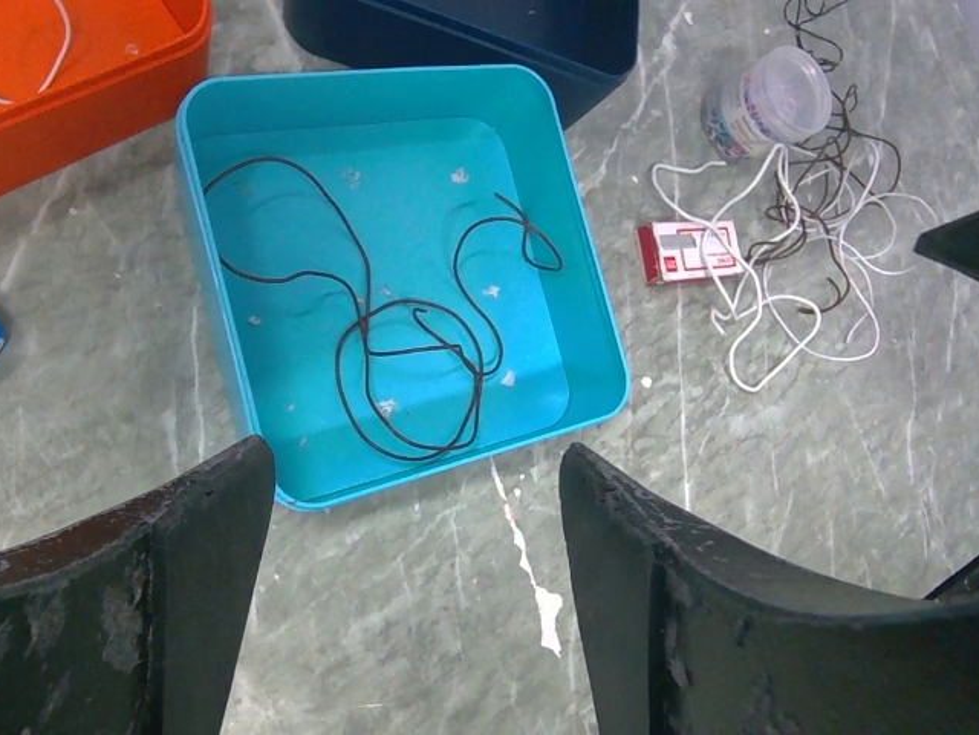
which way from the jaws is the navy bin at pixel x=566, y=37 in the image, right or left?
right
What displacement of the navy bin at pixel x=566, y=37, in camera-frame left/right, up/down and forward/back, would make it coincide with the small red-and-white box at pixel x=670, y=241? Report lengths in cm. Roughly is fine.
6 right; 13 down; 1 back
